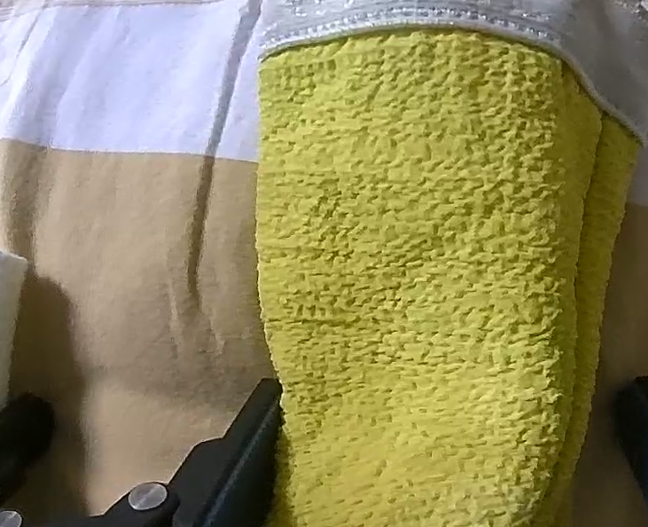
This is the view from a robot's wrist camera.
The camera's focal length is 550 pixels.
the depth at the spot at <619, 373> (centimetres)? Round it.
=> 12 cm
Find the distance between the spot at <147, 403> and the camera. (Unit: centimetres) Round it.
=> 14 cm
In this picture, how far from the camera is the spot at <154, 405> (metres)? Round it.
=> 0.14 m
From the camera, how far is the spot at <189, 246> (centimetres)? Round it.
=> 15 cm
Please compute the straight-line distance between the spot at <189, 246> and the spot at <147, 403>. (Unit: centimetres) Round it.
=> 4 cm
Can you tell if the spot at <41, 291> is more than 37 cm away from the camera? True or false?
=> False
